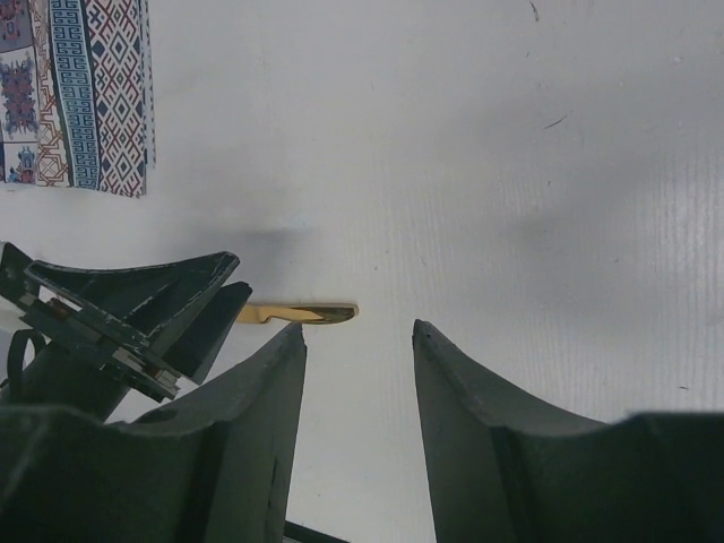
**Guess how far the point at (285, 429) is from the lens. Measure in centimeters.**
11.1 cm

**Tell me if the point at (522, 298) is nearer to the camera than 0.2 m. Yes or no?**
no

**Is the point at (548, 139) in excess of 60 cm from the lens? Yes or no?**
no

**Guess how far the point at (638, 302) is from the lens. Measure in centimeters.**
26.1 cm

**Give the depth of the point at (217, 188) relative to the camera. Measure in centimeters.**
42.6 cm

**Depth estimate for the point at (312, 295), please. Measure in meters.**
0.386 m

